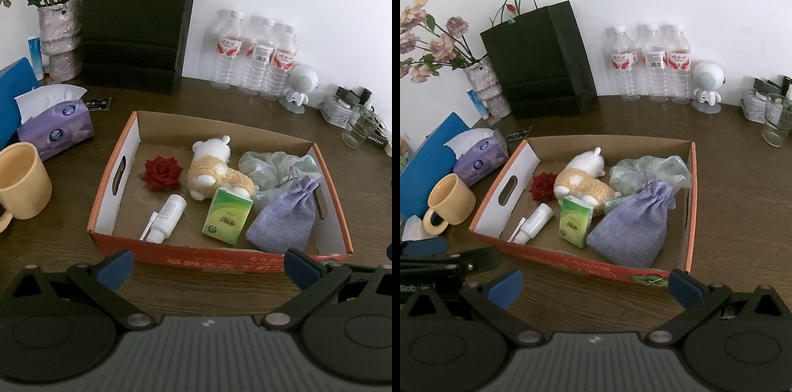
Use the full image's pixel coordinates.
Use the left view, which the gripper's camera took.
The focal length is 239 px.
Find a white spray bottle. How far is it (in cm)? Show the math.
Position in the image: (167, 215)
Opposite edges: (156, 214), (176, 226)
Apparent size = sqrt((176 - 156)**2 + (226 - 214)**2) = 23 px
Actual size ~ 2.9 cm
Distance = focal length * actual size / apparent size = 239 * 2.9 / 23 = 30.1 cm
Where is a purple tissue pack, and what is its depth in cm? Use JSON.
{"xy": [55, 125], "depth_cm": 32.5}
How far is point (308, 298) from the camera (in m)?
0.07
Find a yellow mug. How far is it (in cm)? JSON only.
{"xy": [16, 186], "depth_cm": 23.3}
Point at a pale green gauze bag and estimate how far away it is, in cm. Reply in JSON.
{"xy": [268, 167], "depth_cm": 37.0}
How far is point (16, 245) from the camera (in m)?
0.26
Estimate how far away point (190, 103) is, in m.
0.54
